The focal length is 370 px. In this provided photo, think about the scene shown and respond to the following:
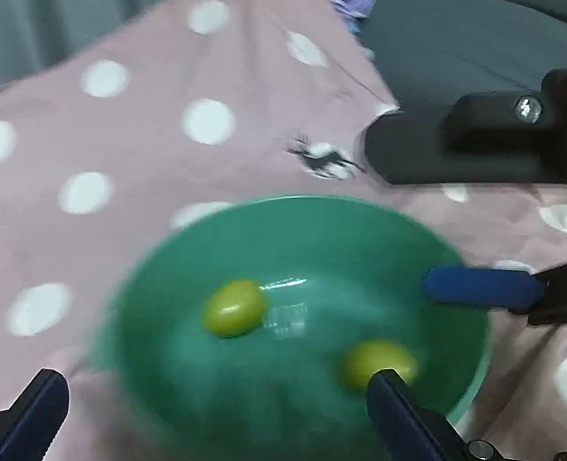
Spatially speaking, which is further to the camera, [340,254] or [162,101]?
[162,101]

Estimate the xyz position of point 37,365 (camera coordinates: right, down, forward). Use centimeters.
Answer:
(-19.7, 10.8, 23.3)

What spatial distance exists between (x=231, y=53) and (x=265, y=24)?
74mm

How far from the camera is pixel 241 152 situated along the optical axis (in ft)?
1.66

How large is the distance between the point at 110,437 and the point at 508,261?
38.1 centimetres

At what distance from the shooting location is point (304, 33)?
52.4 centimetres

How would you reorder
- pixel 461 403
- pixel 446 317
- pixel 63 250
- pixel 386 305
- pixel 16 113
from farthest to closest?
1. pixel 16 113
2. pixel 63 250
3. pixel 386 305
4. pixel 446 317
5. pixel 461 403

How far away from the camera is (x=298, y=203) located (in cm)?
27.3

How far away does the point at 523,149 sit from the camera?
0.06 meters

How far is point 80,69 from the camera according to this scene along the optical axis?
473 millimetres

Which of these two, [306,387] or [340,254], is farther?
[340,254]

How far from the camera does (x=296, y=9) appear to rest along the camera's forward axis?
523 mm

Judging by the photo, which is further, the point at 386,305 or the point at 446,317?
the point at 386,305

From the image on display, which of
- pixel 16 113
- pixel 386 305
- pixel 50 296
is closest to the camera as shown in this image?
pixel 386 305

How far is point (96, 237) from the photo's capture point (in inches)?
14.83

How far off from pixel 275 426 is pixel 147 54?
545 millimetres

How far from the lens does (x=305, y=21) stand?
52.6 centimetres

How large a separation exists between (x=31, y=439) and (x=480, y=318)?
0.20 m

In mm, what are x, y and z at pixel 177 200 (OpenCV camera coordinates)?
(-127, -38, 429)

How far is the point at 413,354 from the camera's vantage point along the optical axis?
222 mm

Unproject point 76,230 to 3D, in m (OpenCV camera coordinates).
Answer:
(-0.245, -0.004, 0.388)

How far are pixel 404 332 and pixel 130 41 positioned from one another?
56.6cm

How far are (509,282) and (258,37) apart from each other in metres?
0.51
